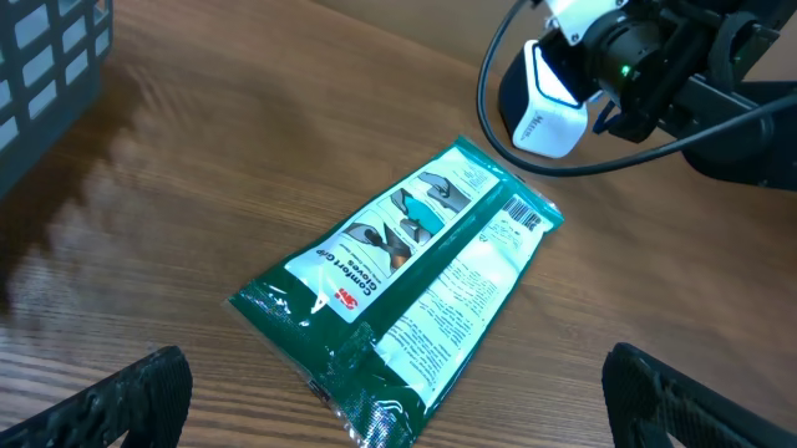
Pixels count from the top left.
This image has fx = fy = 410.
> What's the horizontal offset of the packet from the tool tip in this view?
1.5 cm left
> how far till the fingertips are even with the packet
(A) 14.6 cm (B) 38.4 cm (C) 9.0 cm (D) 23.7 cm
(A) 14.6 cm
